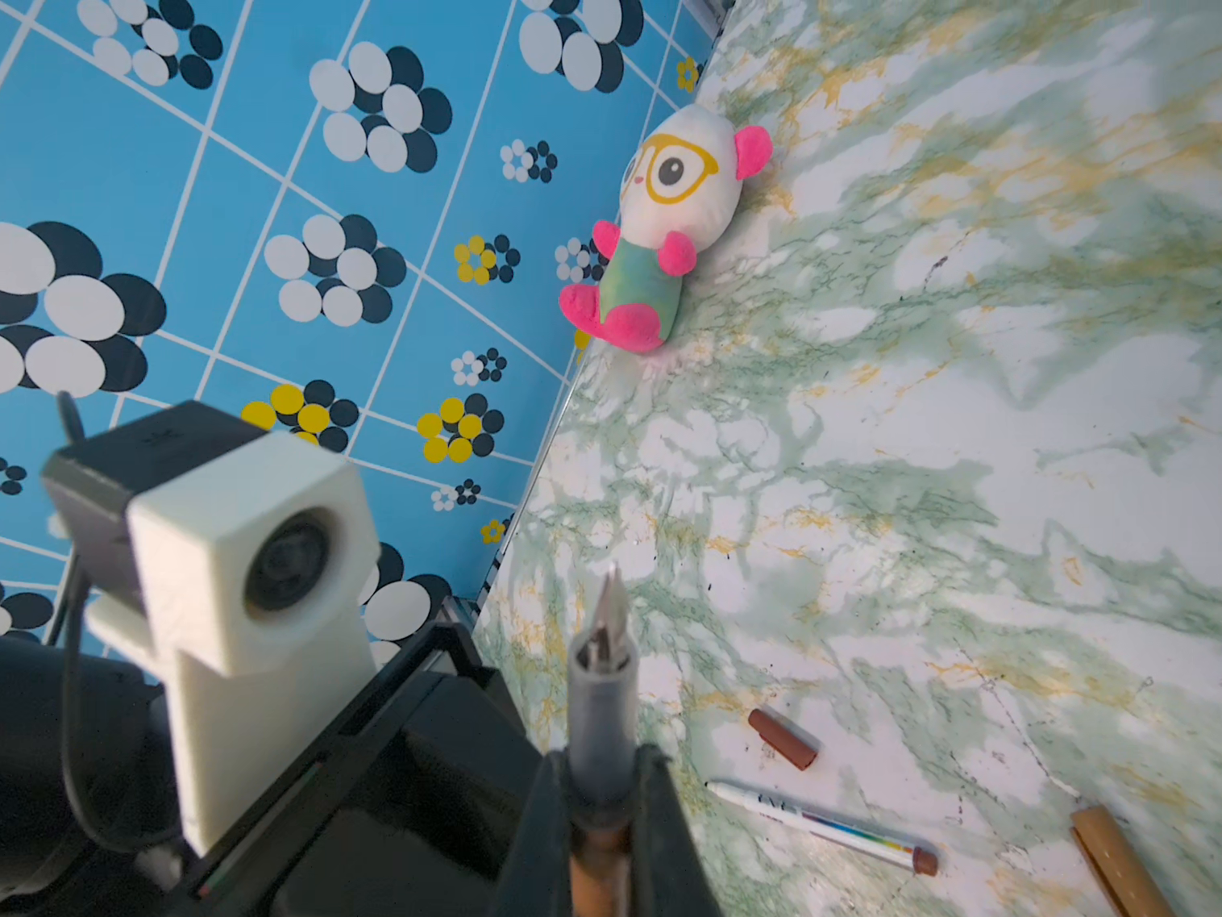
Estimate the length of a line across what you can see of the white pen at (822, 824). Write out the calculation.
Real size ~ 12.6 cm
Endpoints: (707, 782), (937, 867)
Size in the image = sqrt((937 - 707)**2 + (867 - 782)**2) = 245 px
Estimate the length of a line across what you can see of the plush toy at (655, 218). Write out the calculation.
Real size ~ 8.3 cm
Endpoints: (620, 199), (706, 248)
Size in the image = sqrt((706 - 620)**2 + (248 - 199)**2) = 99 px
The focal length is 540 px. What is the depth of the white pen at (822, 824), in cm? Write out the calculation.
Depth = focal length * real size / size in the image = 540 * 12.6 / 245 = 27.8 cm
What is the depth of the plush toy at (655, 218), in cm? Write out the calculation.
Depth = focal length * real size / size in the image = 540 * 8.3 / 99 = 45.3 cm
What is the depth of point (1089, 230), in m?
0.269
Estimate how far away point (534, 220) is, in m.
0.586
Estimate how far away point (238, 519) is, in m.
0.085
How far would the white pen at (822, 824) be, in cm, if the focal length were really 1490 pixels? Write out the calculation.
Depth = focal length * real size / size in the image = 1490 * 12.6 / 245 = 76.6 cm
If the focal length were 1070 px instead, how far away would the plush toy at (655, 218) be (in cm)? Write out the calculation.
Depth = focal length * real size / size in the image = 1070 * 8.3 / 99 = 89.7 cm
